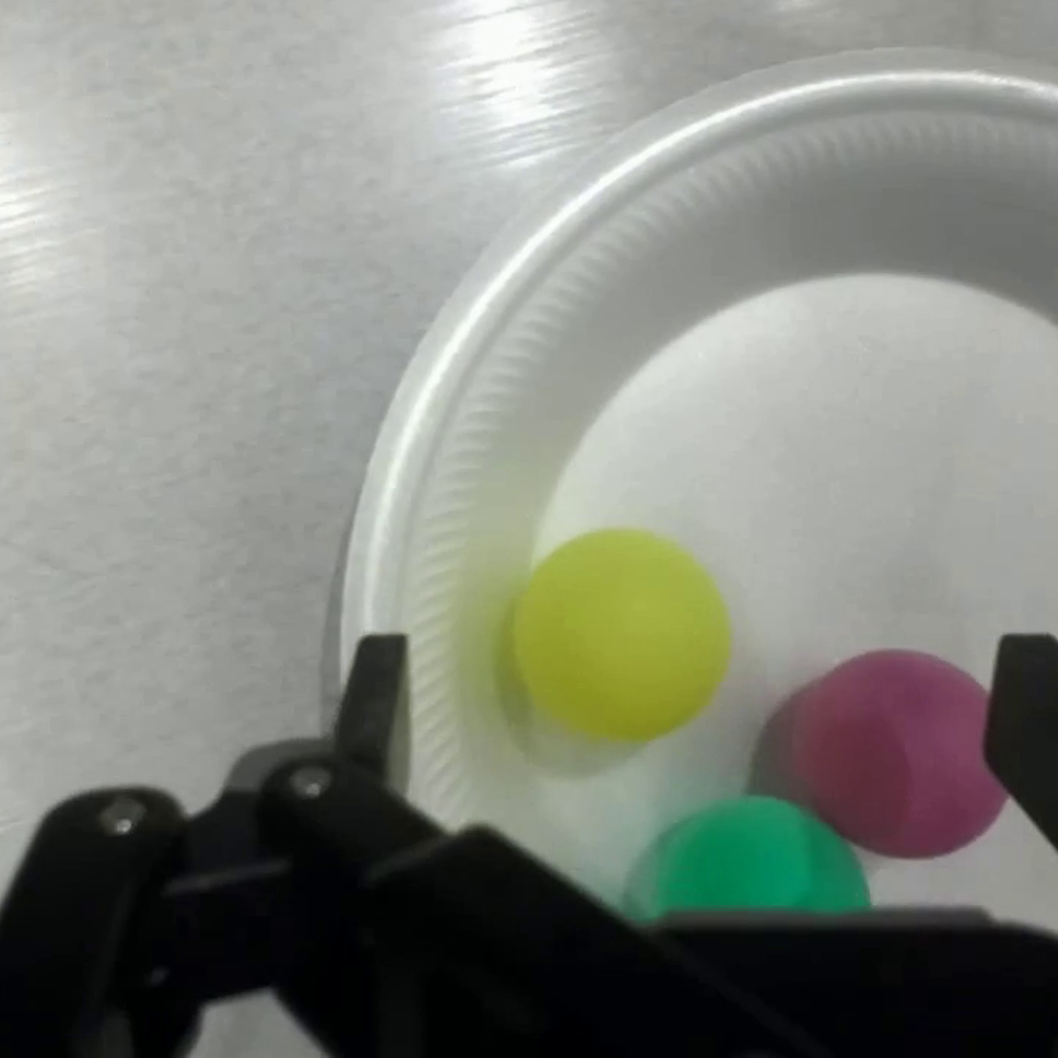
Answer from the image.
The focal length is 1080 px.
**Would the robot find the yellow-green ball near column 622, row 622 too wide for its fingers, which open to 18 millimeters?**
yes

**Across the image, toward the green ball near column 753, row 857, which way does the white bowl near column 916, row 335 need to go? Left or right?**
left

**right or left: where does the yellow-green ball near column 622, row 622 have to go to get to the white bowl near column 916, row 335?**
right

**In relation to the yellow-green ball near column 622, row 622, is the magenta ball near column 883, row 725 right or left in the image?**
right

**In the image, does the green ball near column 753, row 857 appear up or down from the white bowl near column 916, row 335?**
down

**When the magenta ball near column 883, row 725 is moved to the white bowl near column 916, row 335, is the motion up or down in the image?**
up

